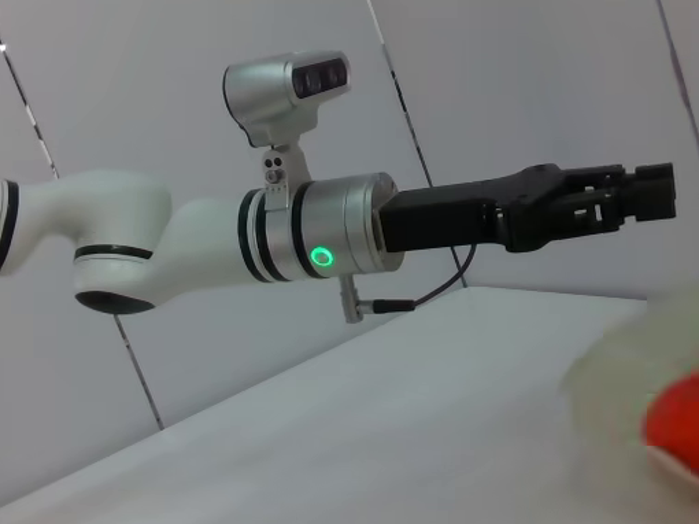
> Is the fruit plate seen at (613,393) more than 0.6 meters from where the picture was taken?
no
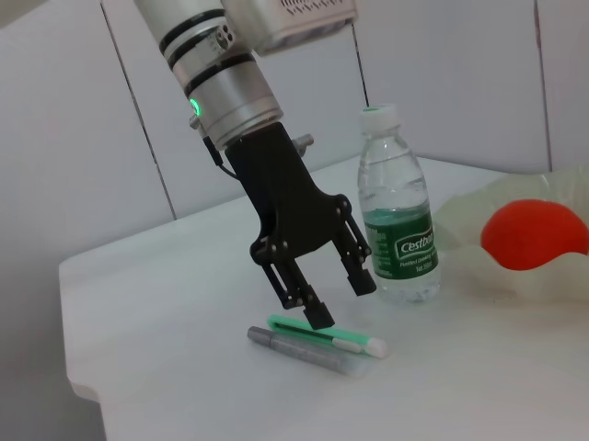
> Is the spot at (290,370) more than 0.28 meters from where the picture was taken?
yes
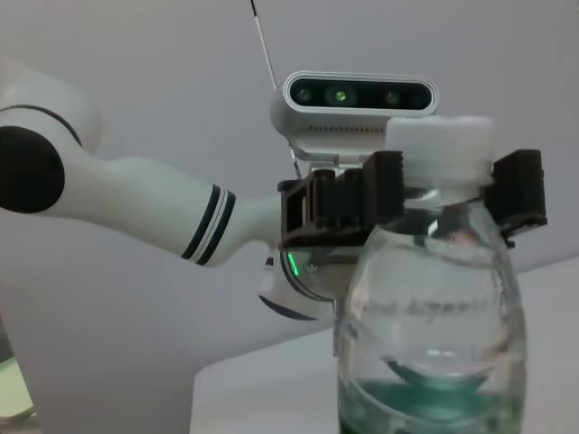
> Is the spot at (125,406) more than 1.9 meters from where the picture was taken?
no
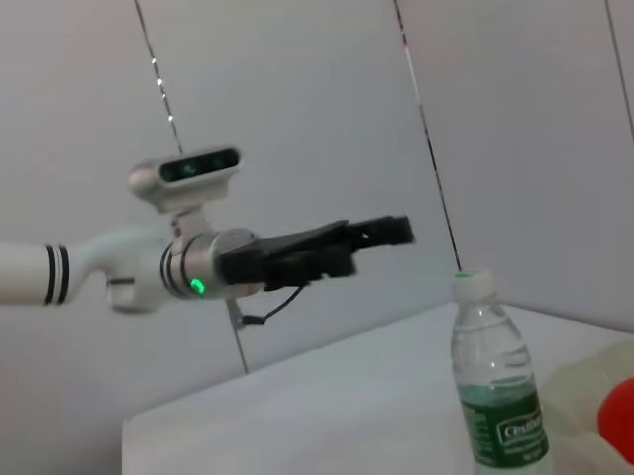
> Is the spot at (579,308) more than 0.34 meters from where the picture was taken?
yes
